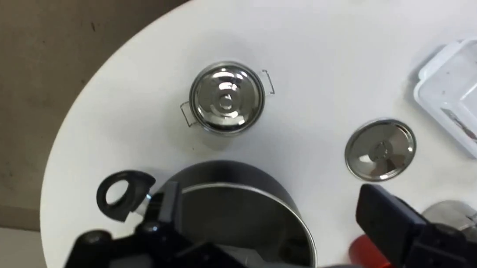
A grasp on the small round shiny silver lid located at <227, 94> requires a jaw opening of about 3.8 in.
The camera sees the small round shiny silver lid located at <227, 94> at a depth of 16.2 in.
